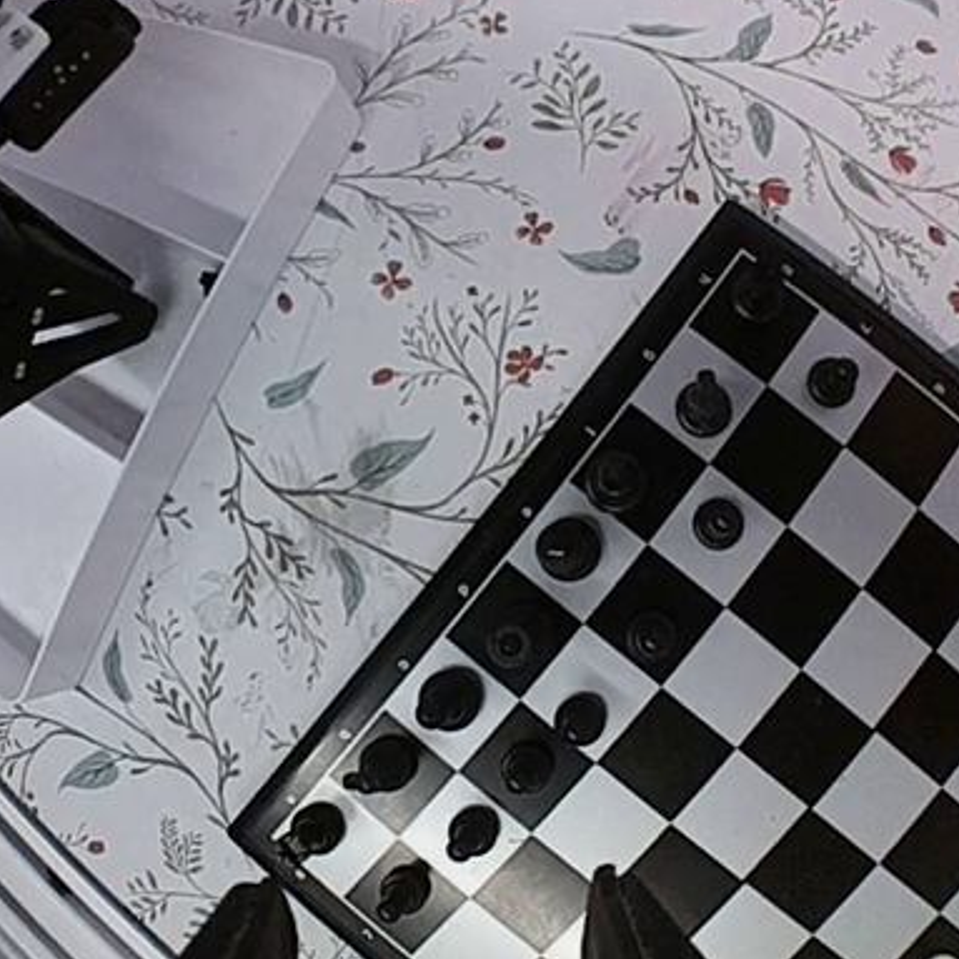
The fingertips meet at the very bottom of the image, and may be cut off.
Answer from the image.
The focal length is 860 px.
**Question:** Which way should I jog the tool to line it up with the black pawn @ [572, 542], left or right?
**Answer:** Hmm, right.

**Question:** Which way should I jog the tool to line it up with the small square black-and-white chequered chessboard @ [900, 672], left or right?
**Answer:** Hmm, right.

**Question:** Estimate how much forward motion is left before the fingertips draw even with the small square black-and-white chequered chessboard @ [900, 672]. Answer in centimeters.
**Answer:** Approximately 12.3 centimeters.

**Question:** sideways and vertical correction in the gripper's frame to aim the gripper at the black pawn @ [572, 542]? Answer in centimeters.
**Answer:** The alignment correction needed for the black pawn @ [572, 542] in the tool frame is 4.5 centimeters right and 4.0 centimeters down.

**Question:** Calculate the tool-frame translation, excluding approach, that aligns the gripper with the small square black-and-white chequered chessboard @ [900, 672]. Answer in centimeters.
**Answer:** It's 14.8 centimeters right and 6.6 centimeters down in the gripper's frame.

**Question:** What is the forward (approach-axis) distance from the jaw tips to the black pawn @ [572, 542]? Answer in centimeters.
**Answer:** About 16.4 centimeters.

